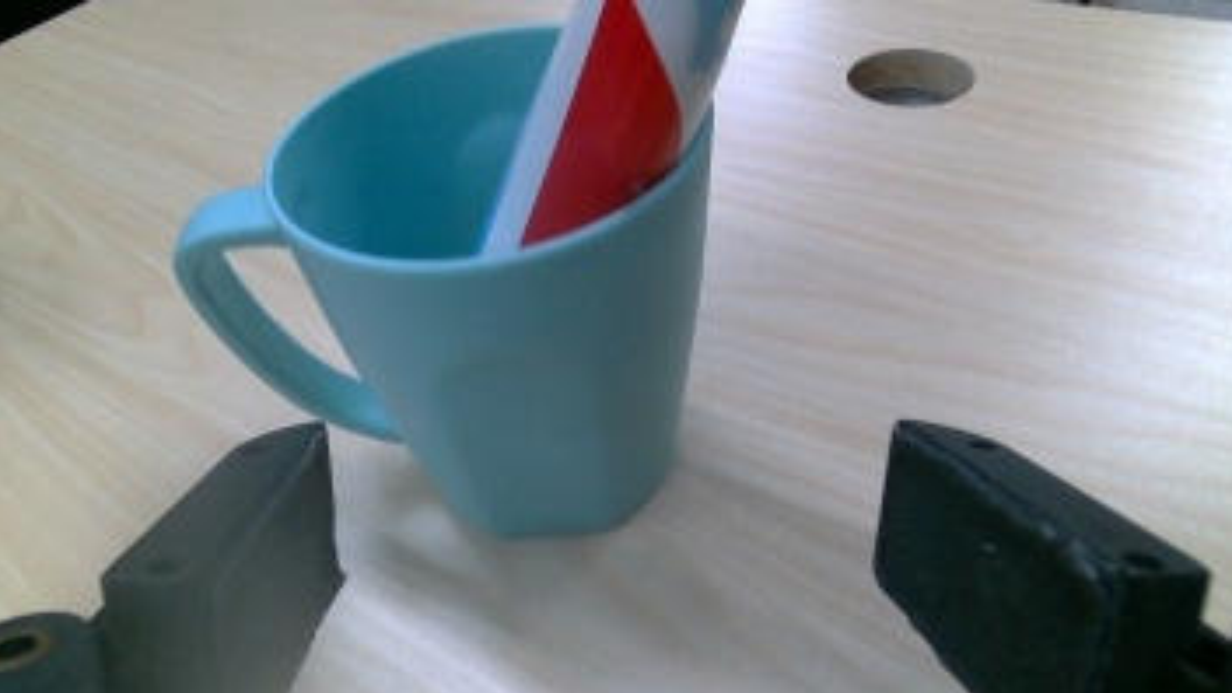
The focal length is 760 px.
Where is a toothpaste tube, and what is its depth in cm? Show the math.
Location: (617, 110)
Edge pixels: (538, 99), (682, 153)
Span in the image = √((682 − 538)² + (153 − 99)²) = 154 px
Physical span ≈ 2.5 cm
Depth = focal length × physical span / span in the image = 760 × 2.5 / 154 = 12.3 cm
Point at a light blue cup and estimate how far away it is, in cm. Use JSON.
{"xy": [519, 348], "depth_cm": 13.6}
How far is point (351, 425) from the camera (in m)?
0.21
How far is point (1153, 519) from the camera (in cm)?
18.4
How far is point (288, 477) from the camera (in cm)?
8.4
